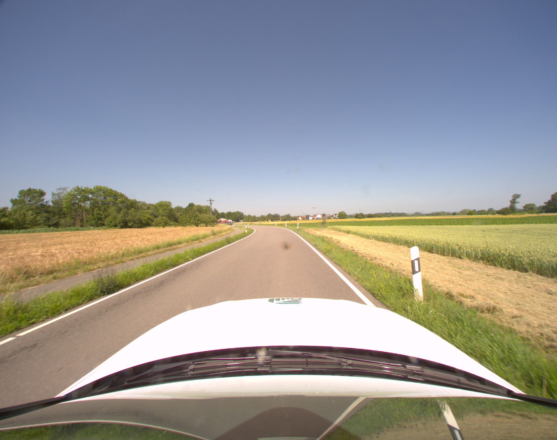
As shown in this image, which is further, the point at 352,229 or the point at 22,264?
the point at 352,229

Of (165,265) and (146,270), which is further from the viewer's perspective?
(165,265)

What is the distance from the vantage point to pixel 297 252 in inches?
372

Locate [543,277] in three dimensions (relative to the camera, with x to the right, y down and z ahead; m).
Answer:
(8.31, 1.85, 6.62)

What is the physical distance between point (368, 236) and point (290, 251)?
1504 centimetres

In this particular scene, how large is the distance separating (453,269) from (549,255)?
10.5 feet

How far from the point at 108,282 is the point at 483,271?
38.4ft

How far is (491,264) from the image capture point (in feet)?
28.9

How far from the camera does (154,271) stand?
6980mm

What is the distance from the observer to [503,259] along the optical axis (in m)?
8.38

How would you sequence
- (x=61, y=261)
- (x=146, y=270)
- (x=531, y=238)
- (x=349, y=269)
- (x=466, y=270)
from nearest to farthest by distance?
1. (x=349, y=269)
2. (x=146, y=270)
3. (x=466, y=270)
4. (x=61, y=261)
5. (x=531, y=238)

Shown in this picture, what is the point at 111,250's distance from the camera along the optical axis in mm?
11923

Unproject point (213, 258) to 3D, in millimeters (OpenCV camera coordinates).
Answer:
(-3039, 1752, 9245)

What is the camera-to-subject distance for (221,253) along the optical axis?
34.9ft

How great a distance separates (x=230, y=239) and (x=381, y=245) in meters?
11.8

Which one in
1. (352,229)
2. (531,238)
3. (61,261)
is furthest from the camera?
(352,229)

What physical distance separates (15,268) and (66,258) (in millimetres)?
1942

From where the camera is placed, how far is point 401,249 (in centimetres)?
1322

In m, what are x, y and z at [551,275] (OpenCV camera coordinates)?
(8.76, 1.82, 6.78)

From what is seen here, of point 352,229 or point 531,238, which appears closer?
point 531,238

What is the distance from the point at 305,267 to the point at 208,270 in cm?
311

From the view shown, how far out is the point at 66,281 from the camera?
709cm

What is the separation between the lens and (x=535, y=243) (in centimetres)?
1060
